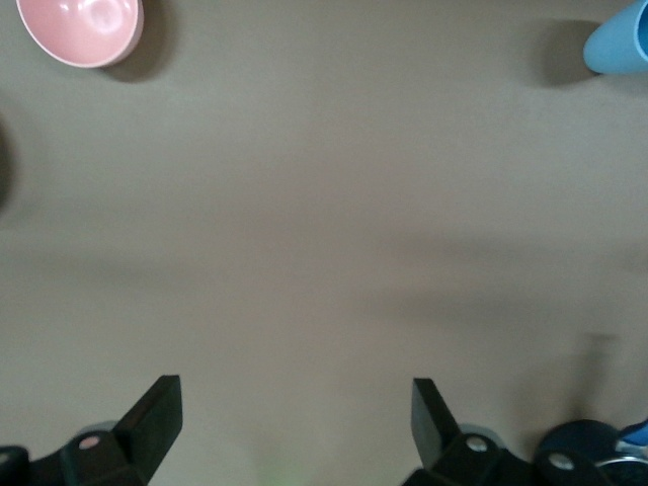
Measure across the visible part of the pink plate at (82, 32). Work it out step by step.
Physical size ≈ 12.1 cm
Edge pixels: (30, 33), (141, 33)
Apparent size = 141 - 30 = 111 px
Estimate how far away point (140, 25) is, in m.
0.456
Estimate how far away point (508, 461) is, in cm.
10.3
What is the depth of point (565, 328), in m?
0.570
